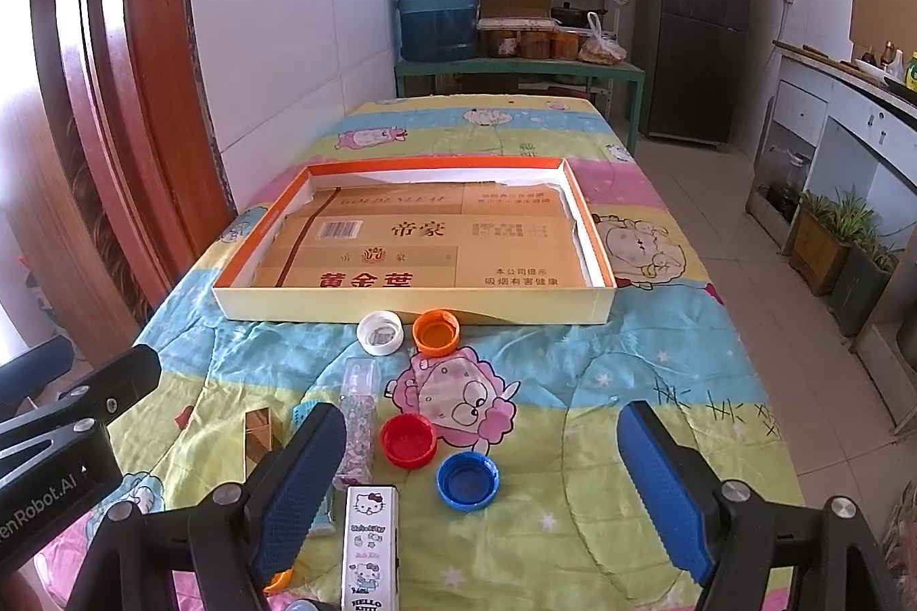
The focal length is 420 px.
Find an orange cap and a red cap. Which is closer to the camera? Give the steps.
Orange cap: at (435, 330), depth ≈ 28.2 cm
Red cap: at (410, 438), depth ≈ 22.2 cm
Comparison: 22.2 < 28.2
Closer to the camera: red cap
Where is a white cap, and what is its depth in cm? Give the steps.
Position in the image: (381, 332)
Edges: (358, 341), (402, 326)
Size in pixels = √((402 - 358)² + (341 - 326)²) = 46 px
Physical size ≈ 3.2 cm
Depth = focal length · physical size / size in pixels = 420 · 3.2 / 46 = 29.2 cm
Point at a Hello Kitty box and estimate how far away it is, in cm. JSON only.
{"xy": [371, 557], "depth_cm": 16.0}
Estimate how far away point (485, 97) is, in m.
0.807
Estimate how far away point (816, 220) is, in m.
1.052
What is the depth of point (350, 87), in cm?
81.2
